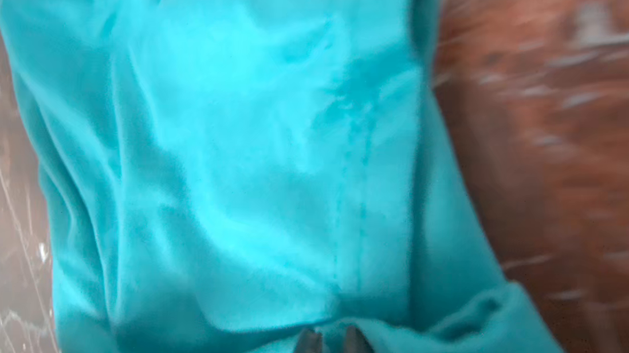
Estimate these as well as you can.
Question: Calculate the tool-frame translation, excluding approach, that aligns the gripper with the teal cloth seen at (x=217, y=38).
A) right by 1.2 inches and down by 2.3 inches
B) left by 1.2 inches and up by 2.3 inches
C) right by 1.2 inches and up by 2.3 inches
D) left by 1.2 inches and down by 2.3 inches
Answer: B)

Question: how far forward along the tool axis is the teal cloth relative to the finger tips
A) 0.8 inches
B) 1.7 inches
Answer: B)

